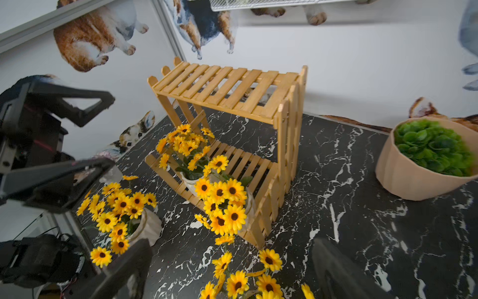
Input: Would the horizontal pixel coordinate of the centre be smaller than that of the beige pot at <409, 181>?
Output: Yes.
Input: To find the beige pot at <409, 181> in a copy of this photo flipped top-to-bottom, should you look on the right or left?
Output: Right.
